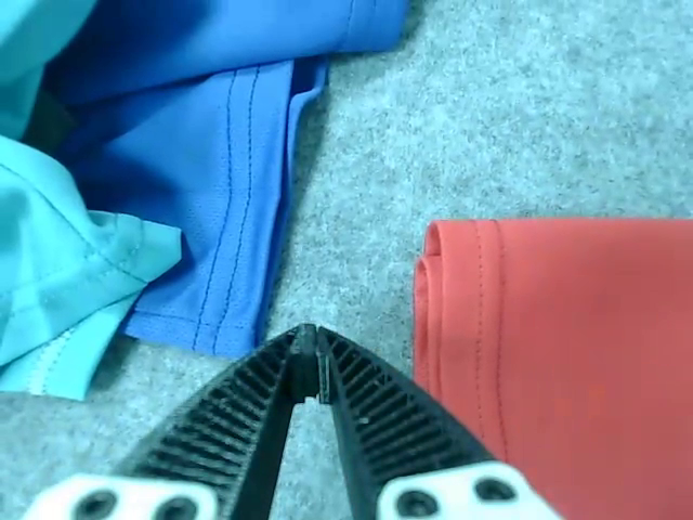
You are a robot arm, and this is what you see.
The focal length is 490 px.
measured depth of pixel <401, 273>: 15 cm
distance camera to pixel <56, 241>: 13 cm
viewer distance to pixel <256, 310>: 15 cm
